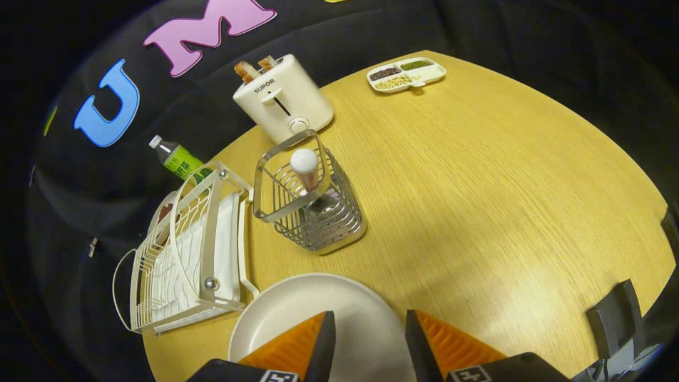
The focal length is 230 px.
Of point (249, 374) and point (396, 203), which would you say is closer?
point (249, 374)

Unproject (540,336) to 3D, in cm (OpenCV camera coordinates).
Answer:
(15.0, 12.1, 9.0)

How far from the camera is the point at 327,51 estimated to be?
1.909 ft

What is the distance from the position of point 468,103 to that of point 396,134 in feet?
0.422

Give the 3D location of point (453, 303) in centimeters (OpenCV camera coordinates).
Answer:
(8.9, 10.0, 14.8)

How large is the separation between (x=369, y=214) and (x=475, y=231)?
0.362 ft

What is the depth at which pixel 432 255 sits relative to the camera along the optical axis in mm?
184

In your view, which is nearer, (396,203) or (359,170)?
(396,203)

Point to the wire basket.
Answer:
(311, 202)

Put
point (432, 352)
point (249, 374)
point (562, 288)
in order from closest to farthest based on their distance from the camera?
point (249, 374)
point (432, 352)
point (562, 288)

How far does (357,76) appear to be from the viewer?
20.79 inches

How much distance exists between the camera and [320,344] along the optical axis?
0.301 feet

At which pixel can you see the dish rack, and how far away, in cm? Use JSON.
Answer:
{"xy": [190, 255], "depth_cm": 37.3}

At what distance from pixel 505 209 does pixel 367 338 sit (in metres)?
0.179

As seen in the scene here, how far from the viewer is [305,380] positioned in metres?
0.059

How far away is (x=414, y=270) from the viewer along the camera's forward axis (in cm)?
18.3

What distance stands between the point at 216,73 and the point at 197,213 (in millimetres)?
450

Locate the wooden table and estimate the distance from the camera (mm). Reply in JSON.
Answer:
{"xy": [514, 191], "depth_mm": 180}

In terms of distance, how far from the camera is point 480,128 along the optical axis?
0.820ft

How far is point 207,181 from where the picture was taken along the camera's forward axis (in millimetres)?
350
